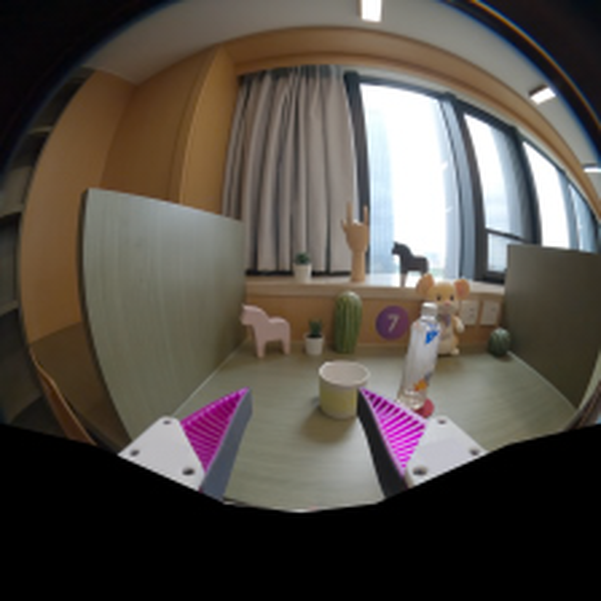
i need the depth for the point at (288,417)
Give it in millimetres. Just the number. 412
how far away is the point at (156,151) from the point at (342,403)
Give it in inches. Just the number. 46.3
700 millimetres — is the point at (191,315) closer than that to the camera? yes
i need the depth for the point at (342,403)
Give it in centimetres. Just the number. 39.0
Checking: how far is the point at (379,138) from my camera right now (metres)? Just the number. 1.129
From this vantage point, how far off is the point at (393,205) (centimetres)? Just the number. 120.9
